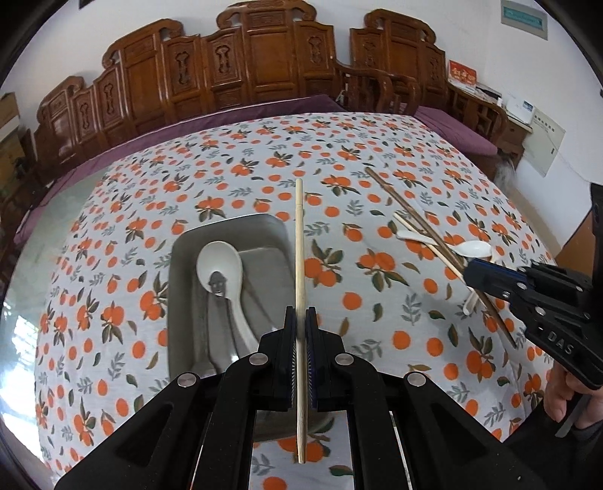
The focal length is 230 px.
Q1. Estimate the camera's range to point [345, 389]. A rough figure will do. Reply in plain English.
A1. From the viewpoint of this photo, point [345, 389] is 68 mm away.

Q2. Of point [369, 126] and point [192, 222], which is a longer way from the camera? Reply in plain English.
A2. From the camera's viewpoint, the farther of point [369, 126] and point [192, 222] is point [369, 126].

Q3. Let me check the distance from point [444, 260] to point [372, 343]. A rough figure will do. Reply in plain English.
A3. As the crow flies, point [444, 260] to point [372, 343] is 155 mm.

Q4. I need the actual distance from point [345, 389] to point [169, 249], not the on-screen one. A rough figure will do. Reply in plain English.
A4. The segment joining point [345, 389] and point [169, 249] has a length of 298 mm.

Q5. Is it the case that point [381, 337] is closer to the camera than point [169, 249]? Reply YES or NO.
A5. YES.

